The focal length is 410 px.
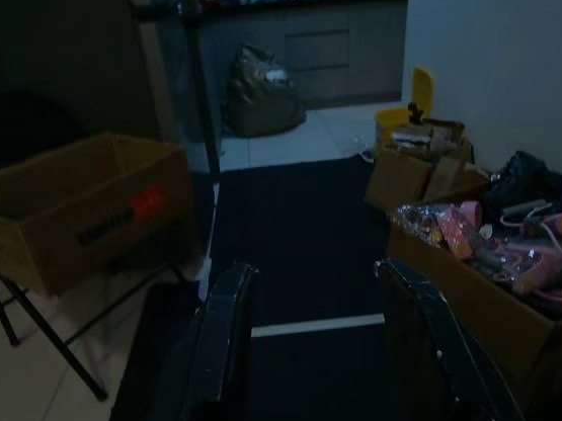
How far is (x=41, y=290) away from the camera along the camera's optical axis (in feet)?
2.735

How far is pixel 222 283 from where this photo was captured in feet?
0.294

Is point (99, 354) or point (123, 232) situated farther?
point (99, 354)

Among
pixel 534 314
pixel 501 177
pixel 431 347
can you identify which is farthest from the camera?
pixel 501 177

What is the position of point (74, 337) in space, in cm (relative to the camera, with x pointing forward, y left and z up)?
(105.5, 52.4, -32.3)

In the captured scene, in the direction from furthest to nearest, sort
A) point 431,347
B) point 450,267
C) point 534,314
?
point 450,267 > point 534,314 > point 431,347

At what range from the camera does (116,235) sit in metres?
0.926

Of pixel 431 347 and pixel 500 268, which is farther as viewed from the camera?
pixel 500 268

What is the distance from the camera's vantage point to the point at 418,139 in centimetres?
150.0

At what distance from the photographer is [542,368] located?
31.57 inches

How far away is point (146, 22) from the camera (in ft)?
3.773

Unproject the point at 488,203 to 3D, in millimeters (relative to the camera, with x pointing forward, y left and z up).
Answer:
(1084, -545, 17)

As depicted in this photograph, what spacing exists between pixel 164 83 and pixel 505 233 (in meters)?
0.997

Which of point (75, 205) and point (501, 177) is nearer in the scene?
point (75, 205)

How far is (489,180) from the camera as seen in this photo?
3.848ft

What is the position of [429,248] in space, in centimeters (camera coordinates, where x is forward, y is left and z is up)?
(98.2, -35.4, -9.0)

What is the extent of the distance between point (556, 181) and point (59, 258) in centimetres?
116.0

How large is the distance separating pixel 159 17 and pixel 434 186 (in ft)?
3.306

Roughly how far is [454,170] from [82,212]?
1.103 metres

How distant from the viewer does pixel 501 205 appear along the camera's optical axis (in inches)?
40.86

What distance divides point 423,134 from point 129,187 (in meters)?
1.049

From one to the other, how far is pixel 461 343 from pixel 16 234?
860mm

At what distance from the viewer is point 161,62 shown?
119.6 centimetres
